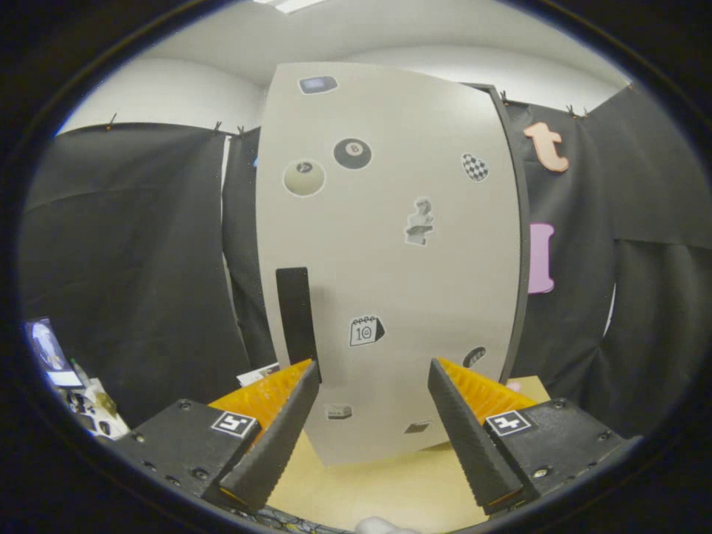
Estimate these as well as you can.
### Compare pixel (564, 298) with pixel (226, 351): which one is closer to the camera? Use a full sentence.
Of pixel (564, 298) and pixel (226, 351), the one in front from the camera's view is pixel (564, 298).

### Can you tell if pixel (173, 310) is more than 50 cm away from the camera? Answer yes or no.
yes

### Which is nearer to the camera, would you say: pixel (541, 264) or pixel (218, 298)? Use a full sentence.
Of pixel (541, 264) and pixel (218, 298), the lower depth value goes to pixel (541, 264).

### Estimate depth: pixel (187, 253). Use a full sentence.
The distance between the camera and pixel (187, 253) comes out to 90.9 cm.

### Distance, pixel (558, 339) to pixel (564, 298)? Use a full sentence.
The distance separating pixel (558, 339) and pixel (564, 298) is roughly 21.5 cm.

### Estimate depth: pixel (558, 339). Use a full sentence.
The image puts pixel (558, 339) at a depth of 73.2 cm.

